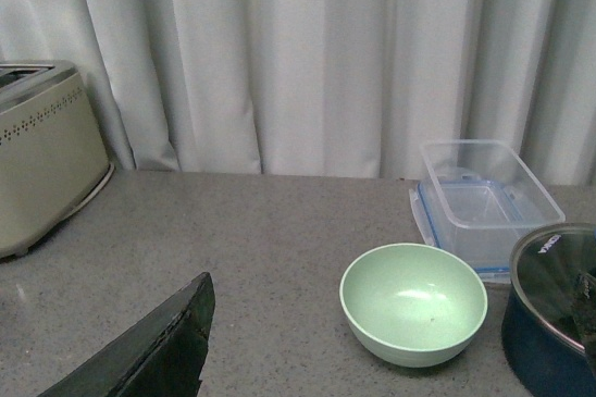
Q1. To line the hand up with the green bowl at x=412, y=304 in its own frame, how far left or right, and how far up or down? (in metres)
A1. Move the gripper 0.057 m to the right and 0.256 m down.

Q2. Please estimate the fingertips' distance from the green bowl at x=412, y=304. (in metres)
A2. Looks like 0.360 m.

